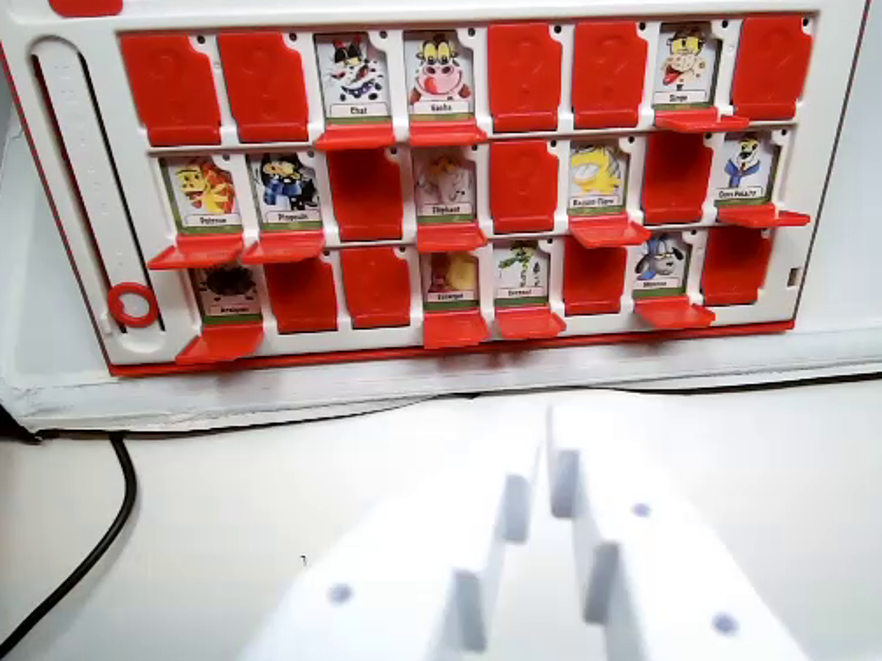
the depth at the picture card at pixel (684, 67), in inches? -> The depth is 9.4 in.
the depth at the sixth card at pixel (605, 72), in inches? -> The depth is 9.0 in.
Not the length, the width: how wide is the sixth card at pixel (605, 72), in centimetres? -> Looks like 2.7 cm.
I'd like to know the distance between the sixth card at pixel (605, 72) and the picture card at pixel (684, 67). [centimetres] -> 3.4 cm or so.
